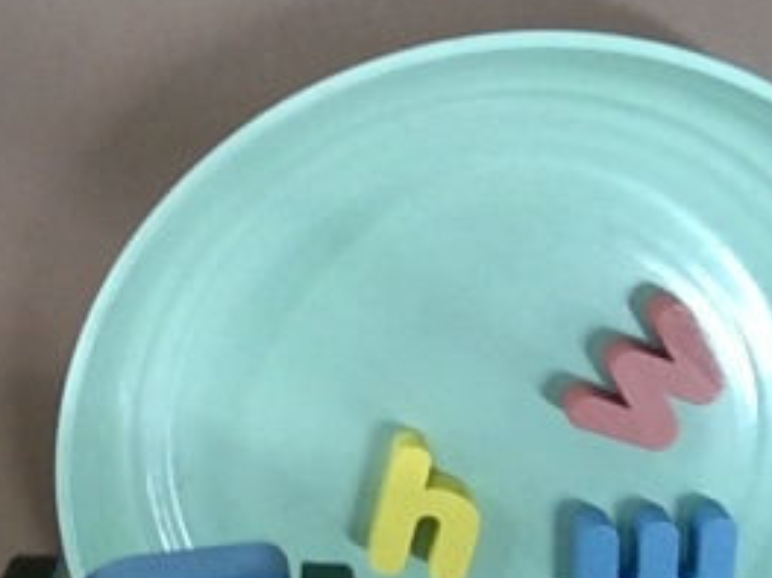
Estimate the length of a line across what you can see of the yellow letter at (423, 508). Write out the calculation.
Real size ≈ 2.3 cm
Opposite edges: (379, 499), (477, 519)
Size in pixels = sqrt((477 - 379)^2 + (519 - 499)^2) = 100 px
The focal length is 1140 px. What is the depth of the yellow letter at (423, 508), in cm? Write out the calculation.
Depth = focal length * real size / size in pixels = 1140 * 2.3 / 100 = 26.2 cm
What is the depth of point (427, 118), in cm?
24.2
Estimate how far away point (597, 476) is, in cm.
26.6
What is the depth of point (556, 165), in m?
0.248
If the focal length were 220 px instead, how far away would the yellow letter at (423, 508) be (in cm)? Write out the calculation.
Depth = focal length * real size / size in pixels = 220 * 2.3 / 100 = 5.1 cm
